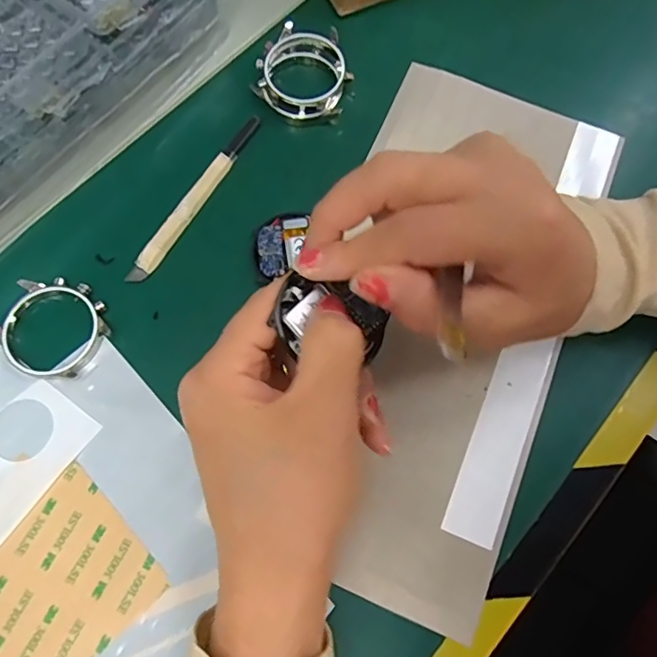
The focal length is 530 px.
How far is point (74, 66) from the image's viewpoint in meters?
0.27

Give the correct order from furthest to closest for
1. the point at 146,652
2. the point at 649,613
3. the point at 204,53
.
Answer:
the point at 204,53 → the point at 649,613 → the point at 146,652

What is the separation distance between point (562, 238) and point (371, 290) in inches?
2.41

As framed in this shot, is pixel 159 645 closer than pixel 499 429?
Yes

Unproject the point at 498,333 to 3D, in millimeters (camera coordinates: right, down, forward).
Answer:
(59, 2, 184)

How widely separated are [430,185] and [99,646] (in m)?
0.23

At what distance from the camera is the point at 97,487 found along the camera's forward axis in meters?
0.24

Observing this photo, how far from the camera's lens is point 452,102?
1.031ft

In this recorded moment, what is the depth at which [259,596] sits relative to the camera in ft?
0.53

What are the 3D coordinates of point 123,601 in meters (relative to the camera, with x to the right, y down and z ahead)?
(-0.088, 0.117, 0.226)

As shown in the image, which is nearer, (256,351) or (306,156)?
(256,351)

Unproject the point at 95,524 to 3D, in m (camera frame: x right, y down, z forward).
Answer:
(-0.104, 0.087, 0.236)

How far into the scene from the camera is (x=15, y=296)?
26.1 cm

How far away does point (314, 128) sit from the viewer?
0.30m

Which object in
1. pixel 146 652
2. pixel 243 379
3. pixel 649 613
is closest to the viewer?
pixel 243 379

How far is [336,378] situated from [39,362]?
0.17 meters

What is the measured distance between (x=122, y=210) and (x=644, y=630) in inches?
13.60

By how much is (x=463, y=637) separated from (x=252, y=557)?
11.6 cm

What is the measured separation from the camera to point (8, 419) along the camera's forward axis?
248 millimetres

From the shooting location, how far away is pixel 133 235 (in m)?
0.28

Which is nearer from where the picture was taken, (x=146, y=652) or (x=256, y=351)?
(x=256, y=351)

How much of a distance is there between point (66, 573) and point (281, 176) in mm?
217

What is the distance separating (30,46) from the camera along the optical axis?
26.7 cm
